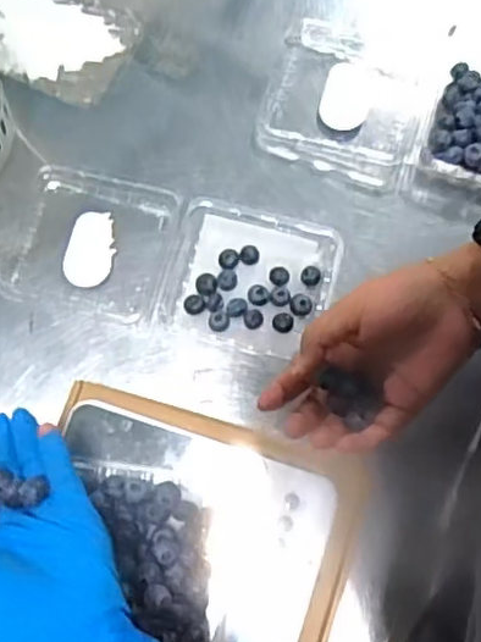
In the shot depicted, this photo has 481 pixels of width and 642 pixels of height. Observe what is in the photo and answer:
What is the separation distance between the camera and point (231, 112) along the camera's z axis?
2.081ft

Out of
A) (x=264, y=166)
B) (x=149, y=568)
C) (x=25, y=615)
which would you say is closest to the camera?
(x=25, y=615)

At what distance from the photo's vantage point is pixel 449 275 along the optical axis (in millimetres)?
426

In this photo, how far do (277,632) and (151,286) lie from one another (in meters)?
0.271

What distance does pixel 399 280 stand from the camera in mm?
436

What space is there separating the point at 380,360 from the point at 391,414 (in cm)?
3.3

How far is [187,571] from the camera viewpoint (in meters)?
0.429

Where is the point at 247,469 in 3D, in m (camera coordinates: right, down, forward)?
(0.004, 0.095, 0.474)

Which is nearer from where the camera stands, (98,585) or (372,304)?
(98,585)

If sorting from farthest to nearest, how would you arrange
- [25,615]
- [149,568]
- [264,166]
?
[264,166] > [149,568] > [25,615]

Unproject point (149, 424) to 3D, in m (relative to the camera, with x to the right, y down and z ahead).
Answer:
(-0.060, 0.067, 0.479)

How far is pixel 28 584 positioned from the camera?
32.3 centimetres

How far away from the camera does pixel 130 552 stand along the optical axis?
1.400ft

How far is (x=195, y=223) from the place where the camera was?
0.591 metres

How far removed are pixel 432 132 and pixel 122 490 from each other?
1.206 ft

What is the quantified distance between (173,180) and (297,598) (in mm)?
335

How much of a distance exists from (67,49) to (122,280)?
228 millimetres

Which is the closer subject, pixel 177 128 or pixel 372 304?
pixel 372 304

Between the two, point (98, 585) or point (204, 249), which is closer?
point (98, 585)

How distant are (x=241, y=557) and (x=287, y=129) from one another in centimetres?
34.6

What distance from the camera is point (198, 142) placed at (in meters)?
0.627

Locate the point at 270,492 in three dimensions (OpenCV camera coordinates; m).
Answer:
(0.019, 0.110, 0.475)

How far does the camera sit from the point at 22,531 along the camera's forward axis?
0.358 metres
